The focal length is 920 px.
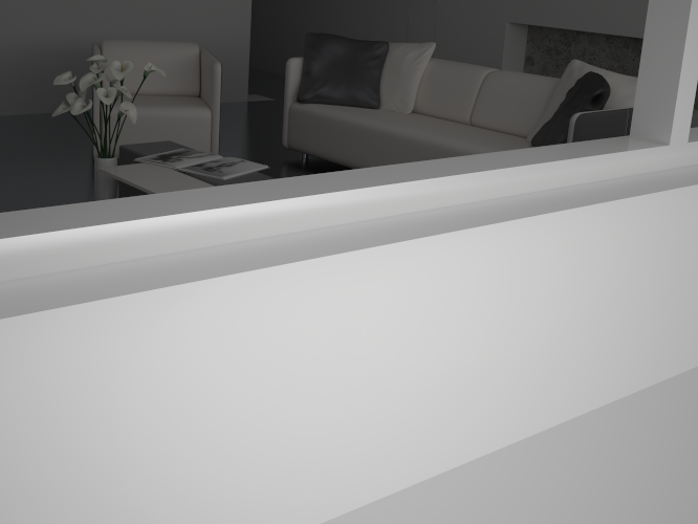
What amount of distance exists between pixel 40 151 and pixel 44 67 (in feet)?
4.68

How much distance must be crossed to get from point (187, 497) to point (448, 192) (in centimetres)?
85

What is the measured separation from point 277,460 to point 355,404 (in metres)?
0.24

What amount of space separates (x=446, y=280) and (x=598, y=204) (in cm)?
61

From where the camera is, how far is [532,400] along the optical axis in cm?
271

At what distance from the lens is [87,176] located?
5.26 m

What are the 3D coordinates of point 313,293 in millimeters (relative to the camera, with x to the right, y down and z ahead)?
(-78, 69, 2038)

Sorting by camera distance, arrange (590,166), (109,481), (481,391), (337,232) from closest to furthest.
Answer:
(337,232) < (109,481) < (590,166) < (481,391)

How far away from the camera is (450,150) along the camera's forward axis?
16.4 ft

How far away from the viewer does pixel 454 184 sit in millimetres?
1758

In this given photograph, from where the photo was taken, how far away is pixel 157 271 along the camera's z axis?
1.31 metres

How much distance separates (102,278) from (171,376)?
0.62 m

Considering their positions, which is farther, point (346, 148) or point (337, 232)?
point (346, 148)

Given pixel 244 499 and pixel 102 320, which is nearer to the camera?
pixel 102 320

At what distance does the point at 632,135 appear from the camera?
228cm

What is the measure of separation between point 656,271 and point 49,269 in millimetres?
2188

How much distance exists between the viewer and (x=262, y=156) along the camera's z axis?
19.9ft

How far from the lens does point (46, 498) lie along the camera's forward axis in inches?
68.9

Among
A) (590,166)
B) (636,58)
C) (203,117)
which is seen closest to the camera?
(590,166)

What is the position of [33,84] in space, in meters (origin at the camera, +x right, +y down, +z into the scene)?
(-2.42, -1.35, 6.90)

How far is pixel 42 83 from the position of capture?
6.94 meters

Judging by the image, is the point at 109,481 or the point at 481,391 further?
the point at 481,391

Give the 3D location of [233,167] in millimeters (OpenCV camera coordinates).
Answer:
(-545, -446, 4302)
